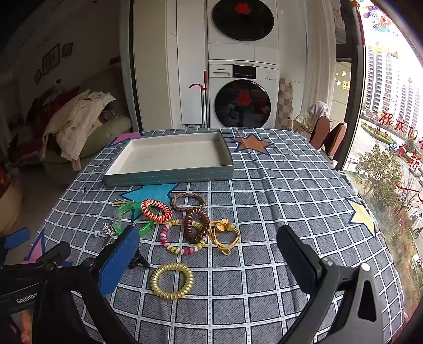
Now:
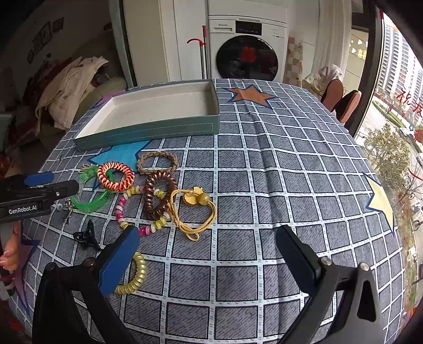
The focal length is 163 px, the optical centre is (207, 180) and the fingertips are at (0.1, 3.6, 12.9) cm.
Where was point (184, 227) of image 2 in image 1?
[220, 245]
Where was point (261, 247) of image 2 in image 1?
[272, 255]
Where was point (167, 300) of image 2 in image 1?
[212, 298]
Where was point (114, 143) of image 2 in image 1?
[144, 183]
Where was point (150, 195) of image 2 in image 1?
[190, 225]
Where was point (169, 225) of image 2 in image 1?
[206, 246]
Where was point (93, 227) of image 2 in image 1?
[139, 251]
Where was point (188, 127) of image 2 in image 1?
[209, 174]
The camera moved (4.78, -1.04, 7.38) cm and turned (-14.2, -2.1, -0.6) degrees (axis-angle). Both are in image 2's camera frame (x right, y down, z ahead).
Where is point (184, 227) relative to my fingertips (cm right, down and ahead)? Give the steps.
Match in image 1: (220, 245)
Lens distortion: small
With the camera's turn undone = (220, 245) rotated by (14.2, 2.1, 0.6) degrees = (225, 202)
Shift in x = 225 - 184 = 41 px
Pixels from centre = 225 - 207 = 18 px
Depth = (focal length · move right - pixels from centre · move ahead) / shift = (163 · 4.78 - 18 · 7.38) / 41 = (779.14 - 132.84) / 41 = 646.3 / 41 = 15.8 cm
Right of the camera ≈ -2.3 cm
Down from the camera ≈ 4.7 cm
From the fingertips = (right, down, depth) - fingertips = (-2.3, 4.7, 15.8) - (0.1, 3.6, 12.9) = (-2.4, 1.1, 2.9) cm
Between the fingers? no
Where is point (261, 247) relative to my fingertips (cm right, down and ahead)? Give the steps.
Match in image 1: (272, 255)
Lens distortion: too large to triangulate
Depth by eye ≈ 14.8 cm
Right of the camera ≈ 5.4 cm
Down from the camera ≈ 6.7 cm
From the fingertips = (right, down, depth) - fingertips = (5.4, 6.7, 14.8) - (0.1, 3.6, 12.9) = (5.3, 3.1, 1.9) cm
Between the fingers? no
